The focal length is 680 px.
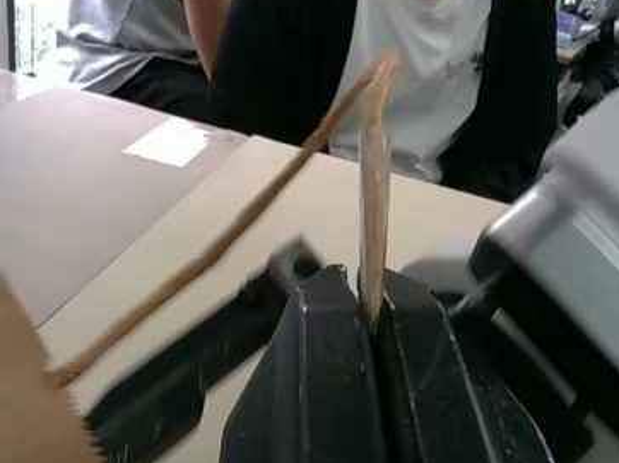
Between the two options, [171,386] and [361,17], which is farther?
[361,17]

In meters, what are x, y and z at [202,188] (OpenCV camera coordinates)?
(-0.092, -0.036, 0.578)

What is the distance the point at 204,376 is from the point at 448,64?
0.872 meters

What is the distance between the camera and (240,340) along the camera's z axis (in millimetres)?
141

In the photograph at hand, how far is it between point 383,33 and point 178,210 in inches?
19.61

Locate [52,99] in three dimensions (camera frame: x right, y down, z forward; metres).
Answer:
(-0.271, -0.139, 0.709)

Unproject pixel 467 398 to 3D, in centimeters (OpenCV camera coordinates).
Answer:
(1.5, 1.6, 6.6)

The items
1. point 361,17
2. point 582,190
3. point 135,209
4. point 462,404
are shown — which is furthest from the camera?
point 361,17

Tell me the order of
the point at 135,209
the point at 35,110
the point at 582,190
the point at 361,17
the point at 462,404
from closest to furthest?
1. the point at 462,404
2. the point at 582,190
3. the point at 135,209
4. the point at 35,110
5. the point at 361,17

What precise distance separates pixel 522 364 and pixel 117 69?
1.333m

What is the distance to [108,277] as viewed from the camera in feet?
1.432

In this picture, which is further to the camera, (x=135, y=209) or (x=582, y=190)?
(x=135, y=209)

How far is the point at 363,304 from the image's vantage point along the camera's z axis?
7.9 cm

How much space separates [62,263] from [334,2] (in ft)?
1.929

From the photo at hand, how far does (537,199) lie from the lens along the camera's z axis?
101mm

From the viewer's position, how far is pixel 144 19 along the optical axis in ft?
4.311

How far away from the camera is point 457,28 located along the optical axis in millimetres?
930

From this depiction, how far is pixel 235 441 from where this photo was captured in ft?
0.210

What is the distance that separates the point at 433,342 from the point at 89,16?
55.36 inches

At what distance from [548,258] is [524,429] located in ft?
0.126

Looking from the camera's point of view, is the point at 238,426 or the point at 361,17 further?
the point at 361,17

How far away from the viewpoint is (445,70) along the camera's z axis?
0.943 metres

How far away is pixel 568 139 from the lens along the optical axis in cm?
9.9
